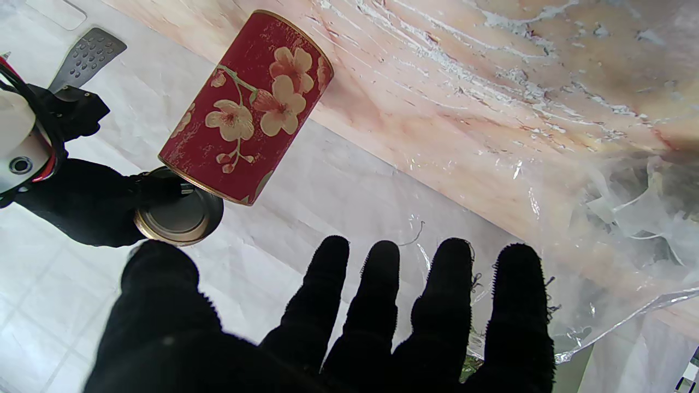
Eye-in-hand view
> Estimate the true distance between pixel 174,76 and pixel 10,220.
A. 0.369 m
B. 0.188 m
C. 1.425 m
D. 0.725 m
A
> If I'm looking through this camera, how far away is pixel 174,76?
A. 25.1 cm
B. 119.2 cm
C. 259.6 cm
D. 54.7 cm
D
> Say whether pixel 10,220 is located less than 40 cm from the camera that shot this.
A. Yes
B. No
B
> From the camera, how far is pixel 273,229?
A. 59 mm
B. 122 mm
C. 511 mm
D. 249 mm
C
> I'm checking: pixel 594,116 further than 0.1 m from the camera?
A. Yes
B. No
A
